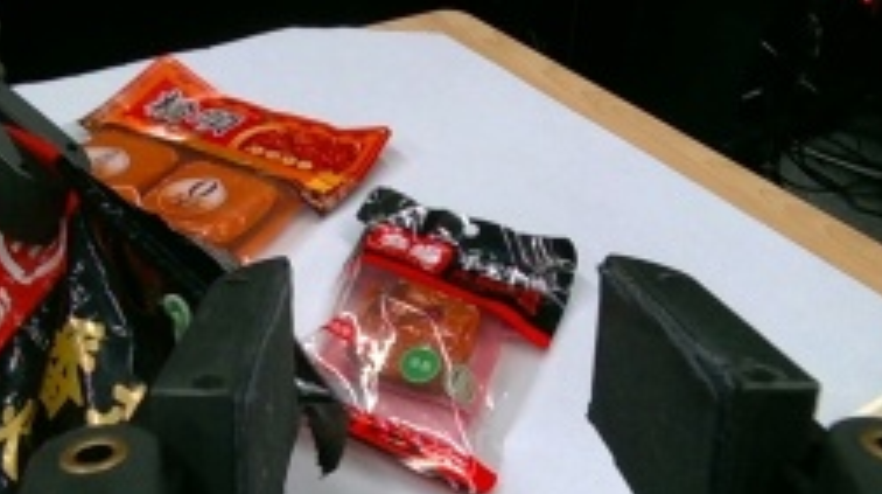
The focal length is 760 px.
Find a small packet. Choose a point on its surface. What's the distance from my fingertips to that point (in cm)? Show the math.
Where the fingertips would meet: at (440, 307), depth ≈ 11.2 cm
Small packet: at (456, 285), depth ≈ 36.3 cm
Ahead = object depth − fingertip depth = 36.3 − 11.2 = 25.1 cm
Right of the fingertips ≈ 2.7 cm
Down from the fingertips ≈ 0.4 cm
Distance = √(ahead² + right² + down²) = √(25.1² + 2.7² + 0.4²) = 25.2 cm
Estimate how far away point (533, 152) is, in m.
0.493
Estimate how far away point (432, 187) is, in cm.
45.8
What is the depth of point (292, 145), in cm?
47.5
